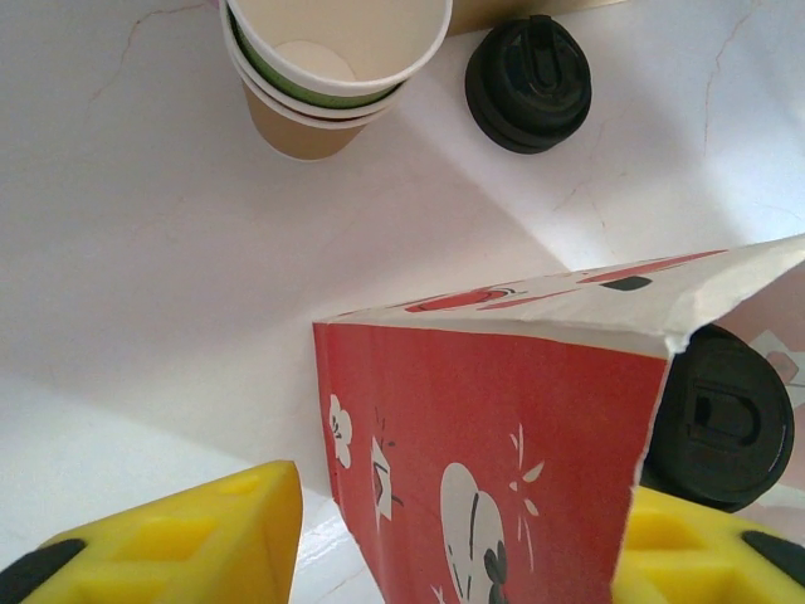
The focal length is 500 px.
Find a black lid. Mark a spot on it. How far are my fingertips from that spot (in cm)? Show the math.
Where the fingertips would meet: at (411, 485), depth ≈ 9.4 cm
Black lid: at (526, 81), depth ≈ 32.1 cm
Ahead = object depth - fingertip depth = 32.1 - 9.4 = 22.7 cm
Right of the fingertips ≈ 7.9 cm
Down from the fingertips ≈ -17.8 cm
Total distance = √(ahead² + right² + down²) = √(22.7² + 7.9² + (-17.8)²) = 29.9 cm
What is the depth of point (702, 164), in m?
0.403
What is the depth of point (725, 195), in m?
0.409
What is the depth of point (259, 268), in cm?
29.5
